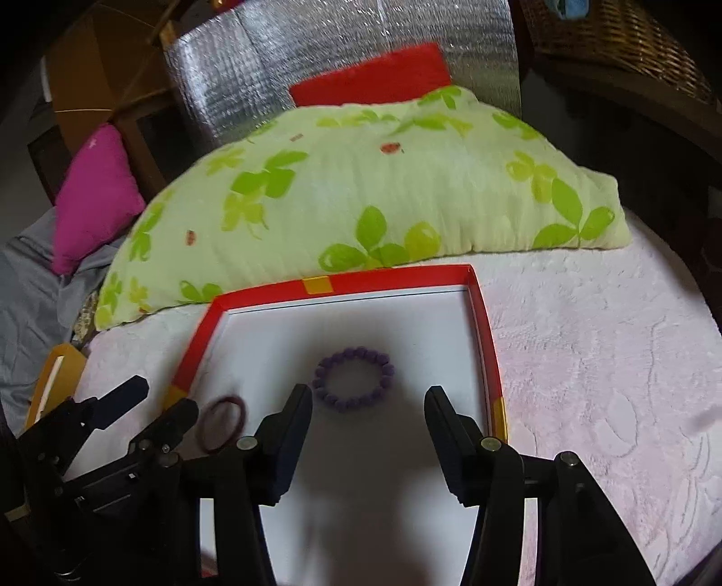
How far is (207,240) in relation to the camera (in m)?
0.28

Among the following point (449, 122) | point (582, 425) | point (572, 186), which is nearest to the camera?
point (582, 425)

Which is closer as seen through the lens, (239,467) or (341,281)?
(239,467)

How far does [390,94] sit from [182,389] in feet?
2.33

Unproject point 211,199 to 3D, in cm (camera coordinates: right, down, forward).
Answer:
(-19.1, -14.6, 28.3)

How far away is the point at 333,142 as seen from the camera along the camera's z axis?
275 millimetres

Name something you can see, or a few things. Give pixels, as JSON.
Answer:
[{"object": "dark red bangle", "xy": [242, 410]}, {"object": "purple bead bracelet", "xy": [357, 353]}]

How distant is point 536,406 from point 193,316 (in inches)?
15.32

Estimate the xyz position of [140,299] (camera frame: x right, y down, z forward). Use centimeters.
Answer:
(-34.6, -2.7, 32.2)

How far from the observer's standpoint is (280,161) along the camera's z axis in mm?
284

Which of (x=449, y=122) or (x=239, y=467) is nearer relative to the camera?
(x=239, y=467)

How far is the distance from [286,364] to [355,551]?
0.511ft

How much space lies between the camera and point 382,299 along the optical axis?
0.24 meters

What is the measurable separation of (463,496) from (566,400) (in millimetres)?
148

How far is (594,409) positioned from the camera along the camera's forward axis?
0.476 feet

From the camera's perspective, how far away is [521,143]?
0.812ft

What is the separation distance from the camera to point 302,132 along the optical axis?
13.24 inches

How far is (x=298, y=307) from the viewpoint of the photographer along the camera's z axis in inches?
10.42
